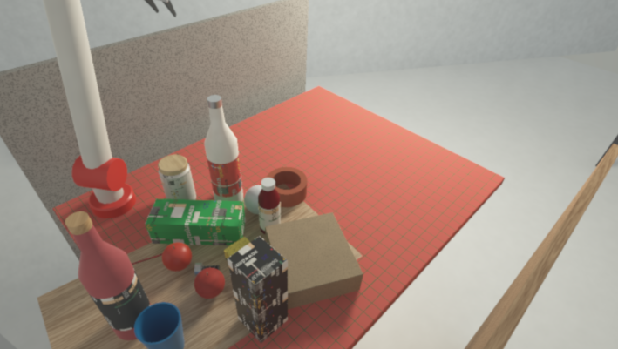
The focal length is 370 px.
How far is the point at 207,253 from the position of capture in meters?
0.85

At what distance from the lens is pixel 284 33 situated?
1.34m

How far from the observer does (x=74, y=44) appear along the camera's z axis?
0.73m

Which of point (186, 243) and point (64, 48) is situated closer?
point (64, 48)

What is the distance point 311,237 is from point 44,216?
1.96m

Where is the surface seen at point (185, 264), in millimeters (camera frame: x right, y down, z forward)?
(-267, 194, 793)

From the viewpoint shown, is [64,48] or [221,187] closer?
[64,48]

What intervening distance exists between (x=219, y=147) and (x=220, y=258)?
25.4 centimetres

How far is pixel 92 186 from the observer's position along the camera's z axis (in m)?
0.87

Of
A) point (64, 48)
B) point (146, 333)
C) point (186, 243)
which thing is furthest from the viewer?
point (186, 243)

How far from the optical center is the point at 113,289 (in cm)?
59.2

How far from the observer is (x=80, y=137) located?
2.676 ft

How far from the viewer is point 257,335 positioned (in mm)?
691

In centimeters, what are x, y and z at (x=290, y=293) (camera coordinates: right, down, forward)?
(-3.6, 23.4, 71.9)

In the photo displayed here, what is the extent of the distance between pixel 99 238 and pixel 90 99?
0.37 m

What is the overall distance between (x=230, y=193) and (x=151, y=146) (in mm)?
402

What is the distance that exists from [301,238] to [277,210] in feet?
0.29

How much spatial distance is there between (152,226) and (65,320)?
0.24 meters

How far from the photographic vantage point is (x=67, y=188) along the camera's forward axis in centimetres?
103.4

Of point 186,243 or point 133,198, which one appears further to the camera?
point 133,198

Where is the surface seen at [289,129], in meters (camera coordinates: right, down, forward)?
(-0.065, -0.153, 1.253)

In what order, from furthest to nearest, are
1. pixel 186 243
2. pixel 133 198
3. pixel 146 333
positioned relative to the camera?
pixel 133 198
pixel 186 243
pixel 146 333

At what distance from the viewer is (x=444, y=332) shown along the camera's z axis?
5.418 ft
